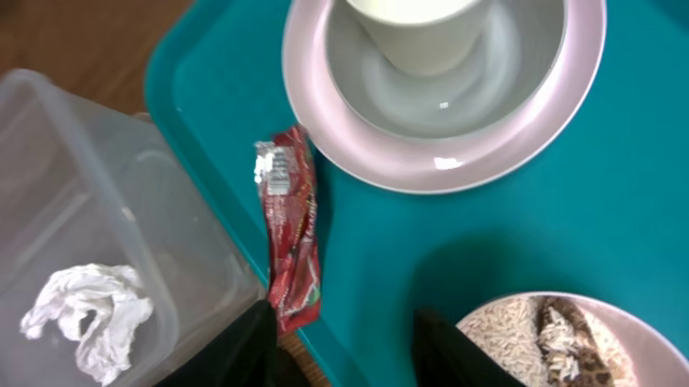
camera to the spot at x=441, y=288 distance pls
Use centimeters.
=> 22 centimeters
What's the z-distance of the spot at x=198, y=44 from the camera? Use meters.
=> 0.28 meters
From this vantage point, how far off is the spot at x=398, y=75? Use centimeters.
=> 22 centimeters
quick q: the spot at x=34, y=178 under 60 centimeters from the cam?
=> yes
